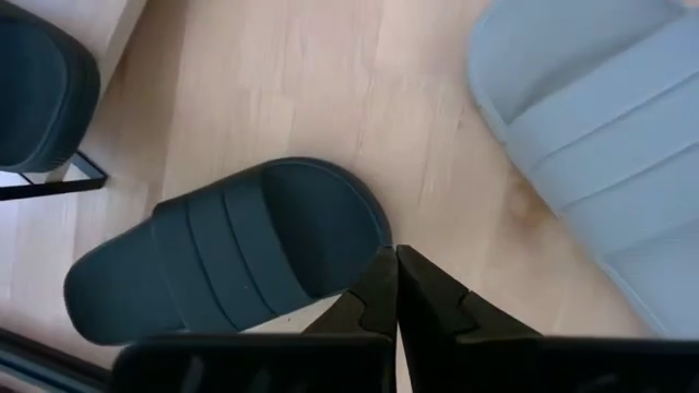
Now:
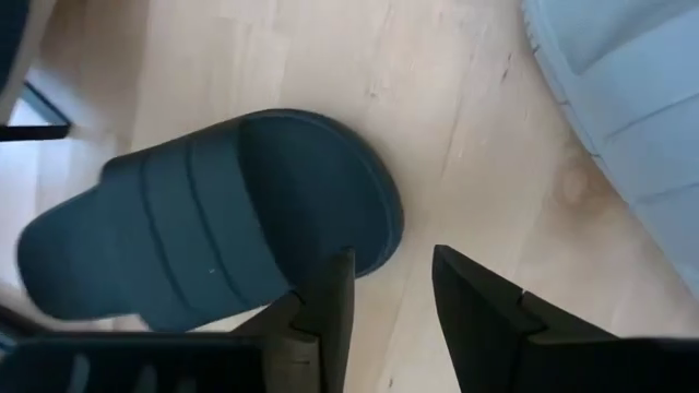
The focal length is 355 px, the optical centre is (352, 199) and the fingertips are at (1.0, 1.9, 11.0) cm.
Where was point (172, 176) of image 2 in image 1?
[211, 215]
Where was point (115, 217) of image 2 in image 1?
[166, 249]
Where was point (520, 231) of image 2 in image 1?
[482, 243]
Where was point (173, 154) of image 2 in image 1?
[211, 197]
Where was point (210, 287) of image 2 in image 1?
[244, 300]
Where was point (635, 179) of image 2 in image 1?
[556, 194]
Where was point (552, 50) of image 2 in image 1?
[489, 108]
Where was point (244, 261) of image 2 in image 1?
[271, 278]
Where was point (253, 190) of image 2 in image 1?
[274, 222]
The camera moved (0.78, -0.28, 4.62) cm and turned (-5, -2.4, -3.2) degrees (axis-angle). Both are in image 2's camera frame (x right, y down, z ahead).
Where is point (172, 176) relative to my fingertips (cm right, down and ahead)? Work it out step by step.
Same point in image 1: (211, 215)
Lens distortion: small
Corrected for the turn = (211, 215) rotated by (5, 2.4, 3.2) degrees = (228, 177)
Disparity in x = 228 − 172 = 56 px
Pixels from centre = 228 − 352 = -124 px
Depth = (focal length × move right − pixels from centre × move ahead) ÷ disparity = (355 × 0.78 − (-124) × 4.62) ÷ 56 = (276.9 − (-572.88)) ÷ 56 = 849.78 ÷ 56 = 15.2 cm
Right of the camera = (x − centre x) × depth ÷ focal length = (172 − 352) × 15.2 ÷ 355 = -7.7 cm
Down from the camera = (y − centre y) × depth ÷ focal length = (176 − 199) × 15.2 ÷ 355 = -1.0 cm
Offset = (right, down, depth) − fingertips = (-7.7, -1.0, 15.2) − (1.0, 1.9, 11.0) = (-8.7, -2.9, 4.2) cm
Between the fingers? no
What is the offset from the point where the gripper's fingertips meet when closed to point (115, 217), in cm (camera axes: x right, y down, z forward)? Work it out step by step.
Same point in image 1: (166, 249)
Lens distortion: small
Corrected for the turn = (166, 249) rotated by (5, 2.4, 3.2) degrees = (184, 207)
Disparity in x = 184 − 115 = 69 px
Pixels from centre = 184 − 352 = -168 px
Depth = (focal length × move right − pixels from centre × move ahead) ÷ disparity = (355 × 0.78 − (-168) × 4.62) ÷ 69 = (276.9 − (-776.16)) ÷ 69 = 1053.06 ÷ 69 = 15.3 cm
Right of the camera ≈ -10.4 cm
Down from the camera ≈ 0.8 cm
Offset = (right, down, depth) − fingertips = (-10.4, 0.8, 15.3) − (1.0, 1.9, 11.0) = (-11.4, -1.1, 4.3) cm
Between the fingers? no
